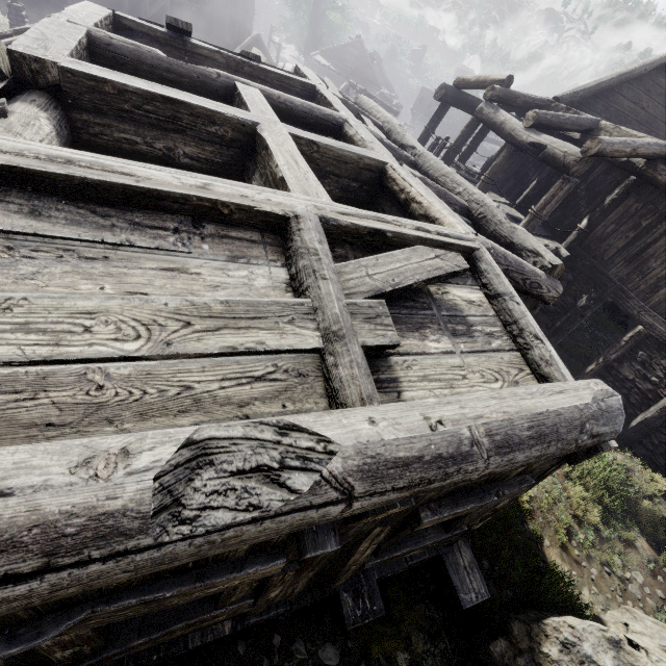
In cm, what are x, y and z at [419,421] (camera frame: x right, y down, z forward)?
(48, 49, 184)

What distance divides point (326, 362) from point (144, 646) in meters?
2.51

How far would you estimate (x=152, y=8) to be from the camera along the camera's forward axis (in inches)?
1184

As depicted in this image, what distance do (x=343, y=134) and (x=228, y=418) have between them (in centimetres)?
651

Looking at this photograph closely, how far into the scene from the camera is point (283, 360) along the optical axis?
2.13 m

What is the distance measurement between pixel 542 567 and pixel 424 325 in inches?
190

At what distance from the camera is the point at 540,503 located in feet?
20.6

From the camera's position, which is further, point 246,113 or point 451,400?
point 246,113

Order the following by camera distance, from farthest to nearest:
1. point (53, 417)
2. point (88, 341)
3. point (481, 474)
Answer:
point (481, 474), point (88, 341), point (53, 417)

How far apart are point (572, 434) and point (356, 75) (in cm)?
4899

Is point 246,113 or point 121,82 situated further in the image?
point 246,113

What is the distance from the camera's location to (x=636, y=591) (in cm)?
565

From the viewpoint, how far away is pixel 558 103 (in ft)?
35.3

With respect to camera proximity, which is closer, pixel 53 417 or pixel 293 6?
pixel 53 417

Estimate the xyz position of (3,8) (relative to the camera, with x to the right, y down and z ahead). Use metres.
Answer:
(-20.37, -20.05, 20.59)

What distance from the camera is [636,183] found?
342 inches

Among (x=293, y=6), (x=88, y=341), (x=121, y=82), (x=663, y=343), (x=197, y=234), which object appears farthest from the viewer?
(x=293, y=6)

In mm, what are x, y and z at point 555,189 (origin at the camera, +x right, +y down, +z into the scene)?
(5609, -3612, 8406)

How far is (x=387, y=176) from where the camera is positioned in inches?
209

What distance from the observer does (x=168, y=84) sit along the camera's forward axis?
5.40m

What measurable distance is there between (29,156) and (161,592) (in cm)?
269

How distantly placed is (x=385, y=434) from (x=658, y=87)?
18.2 meters

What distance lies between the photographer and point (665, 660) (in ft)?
12.7
